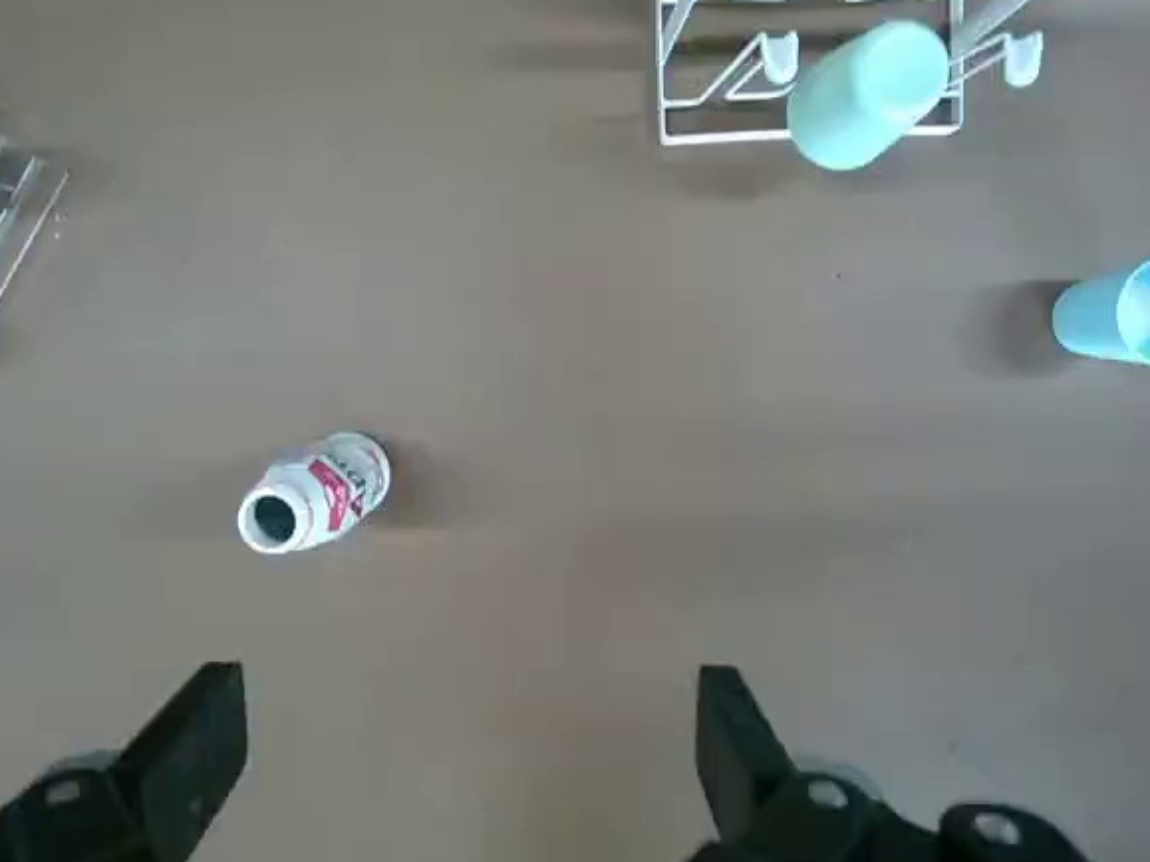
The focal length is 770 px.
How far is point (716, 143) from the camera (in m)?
0.59
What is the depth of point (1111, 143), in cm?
59.1
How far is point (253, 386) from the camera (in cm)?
61.4
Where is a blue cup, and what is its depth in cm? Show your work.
Location: (1099, 314)
Edge pixels: (1101, 277), (1101, 358)
Span in the image = 358 - 277 = 81 px
Real span ≈ 5.9 cm
Distance from the camera = focal length · real span / span in the image = 770 · 5.9 / 81 = 56.1 cm
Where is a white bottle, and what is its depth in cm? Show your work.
Location: (318, 493)
Edge pixels: (294, 456), (336, 539)
Span in the image = √((336 - 294)² + (539 - 456)²) = 93 px
Real span ≈ 5.8 cm
Distance from the camera = focal length · real span / span in the image = 770 · 5.8 / 93 = 48.0 cm
